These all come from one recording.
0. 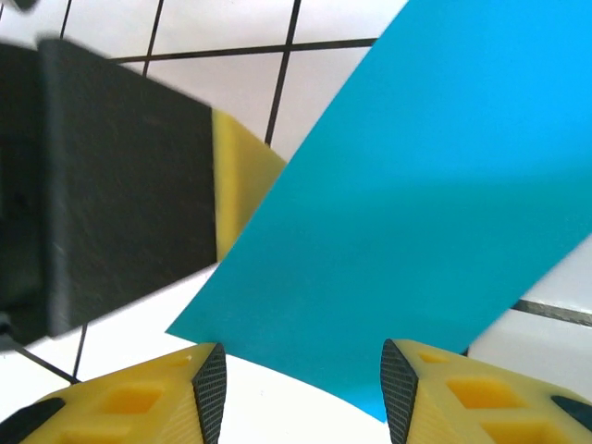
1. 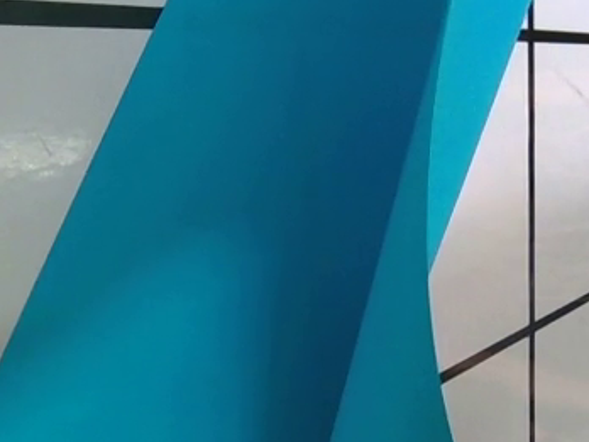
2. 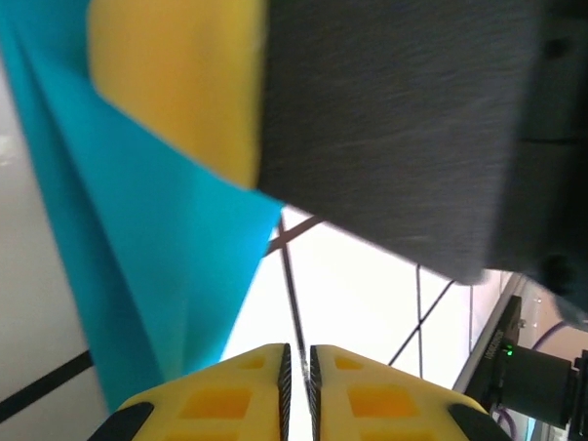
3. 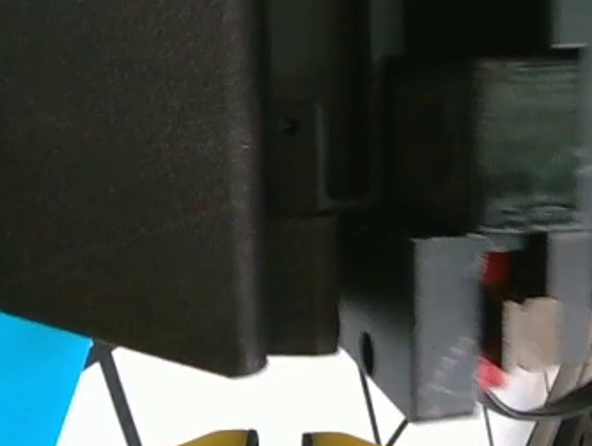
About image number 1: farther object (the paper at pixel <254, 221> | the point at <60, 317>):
paper at pixel <254, 221>
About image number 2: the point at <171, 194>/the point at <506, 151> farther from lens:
point at <171, 194>
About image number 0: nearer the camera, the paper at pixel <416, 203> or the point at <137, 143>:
point at <137, 143>
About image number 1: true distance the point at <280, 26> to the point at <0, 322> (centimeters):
8.1
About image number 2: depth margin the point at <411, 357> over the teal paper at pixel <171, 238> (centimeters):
13.3
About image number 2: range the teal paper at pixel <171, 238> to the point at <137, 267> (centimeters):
1.0
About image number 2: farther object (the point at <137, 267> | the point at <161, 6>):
point at <137, 267>
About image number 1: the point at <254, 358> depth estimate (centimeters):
14.9
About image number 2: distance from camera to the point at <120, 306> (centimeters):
8.6
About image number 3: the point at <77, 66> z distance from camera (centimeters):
8.1
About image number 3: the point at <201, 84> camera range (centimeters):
8.3
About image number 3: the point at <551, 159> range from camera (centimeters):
7.8
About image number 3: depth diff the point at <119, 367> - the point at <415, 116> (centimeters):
7.3
